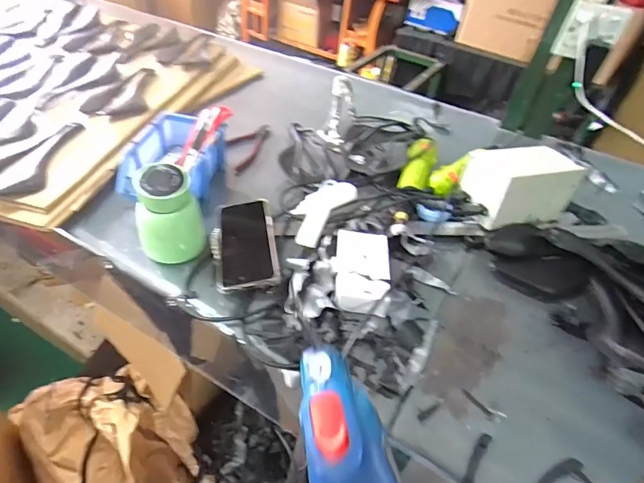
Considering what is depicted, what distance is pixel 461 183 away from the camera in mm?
688

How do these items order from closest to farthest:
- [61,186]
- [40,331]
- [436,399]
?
[436,399] → [61,186] → [40,331]

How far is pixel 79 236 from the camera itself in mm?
577

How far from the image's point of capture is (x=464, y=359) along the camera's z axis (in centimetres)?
49.0

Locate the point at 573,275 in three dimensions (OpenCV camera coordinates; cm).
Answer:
(35.0, 4.8, 58.7)

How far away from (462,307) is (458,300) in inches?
0.47

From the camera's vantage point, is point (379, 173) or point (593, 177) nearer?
point (379, 173)

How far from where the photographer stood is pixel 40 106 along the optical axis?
72.6cm

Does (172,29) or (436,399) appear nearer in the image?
(436,399)

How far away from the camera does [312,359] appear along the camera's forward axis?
7.26 inches

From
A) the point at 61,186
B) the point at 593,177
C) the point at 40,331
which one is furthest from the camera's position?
the point at 40,331

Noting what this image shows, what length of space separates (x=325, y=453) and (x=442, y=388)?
336 millimetres

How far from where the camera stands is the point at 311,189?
0.682 metres

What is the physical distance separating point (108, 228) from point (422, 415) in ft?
1.609

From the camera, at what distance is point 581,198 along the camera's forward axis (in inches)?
33.66

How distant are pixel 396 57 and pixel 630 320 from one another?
250.8cm

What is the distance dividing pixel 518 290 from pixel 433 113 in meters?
0.546

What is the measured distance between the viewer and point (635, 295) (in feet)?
1.738

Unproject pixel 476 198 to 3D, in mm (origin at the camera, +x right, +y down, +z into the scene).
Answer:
(245, -69, 662)

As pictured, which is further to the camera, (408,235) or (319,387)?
(408,235)

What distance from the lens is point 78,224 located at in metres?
0.582

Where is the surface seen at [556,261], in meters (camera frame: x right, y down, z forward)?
(0.340, 0.029, 0.608)
